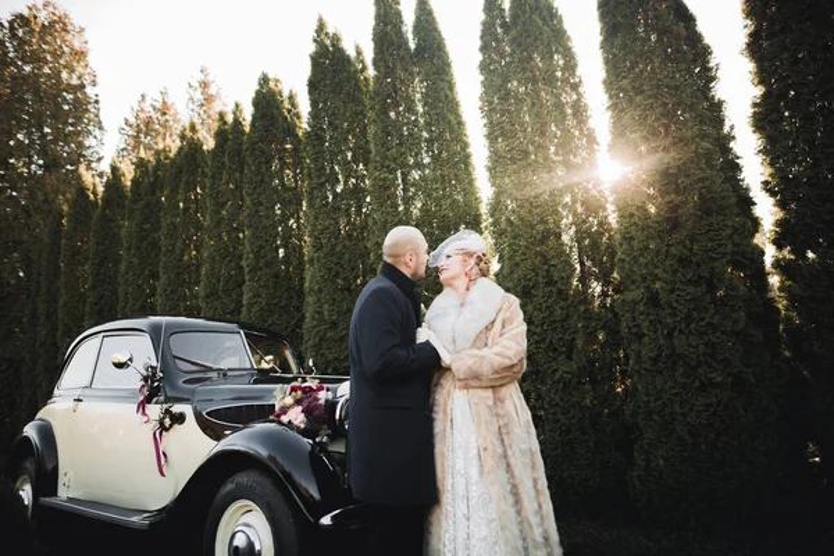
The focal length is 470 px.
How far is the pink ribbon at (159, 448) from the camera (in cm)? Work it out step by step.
Endpoints: (156, 426), (163, 477)
Actual size ≈ 37.0 cm
Size in the image = √((163 - 156)² + (477 - 426)²) = 51 px
Distance from the camera = focal length × actual size / size in the image = 470 × 37.0 / 51 = 341.0 cm
